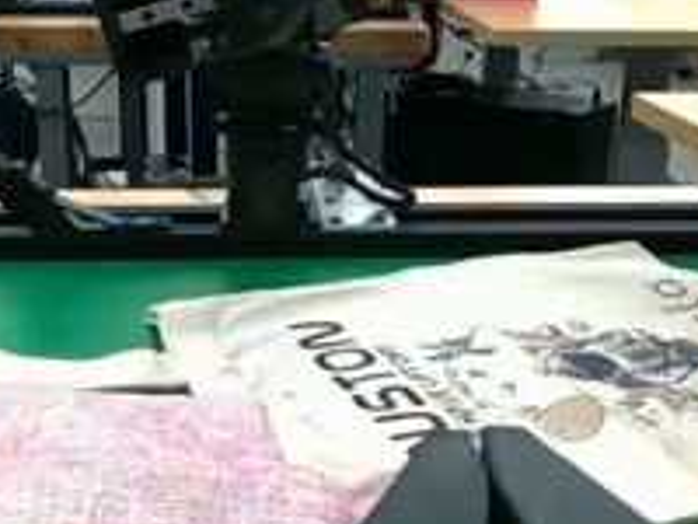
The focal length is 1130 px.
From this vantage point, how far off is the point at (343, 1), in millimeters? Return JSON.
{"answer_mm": 555}

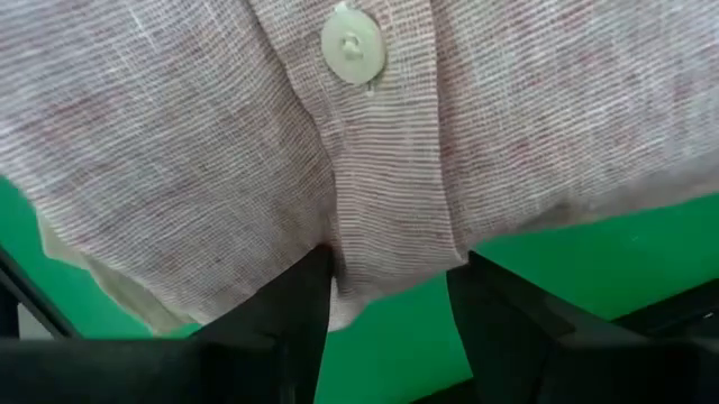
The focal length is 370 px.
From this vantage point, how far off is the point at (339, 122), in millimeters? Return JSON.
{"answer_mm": 84}

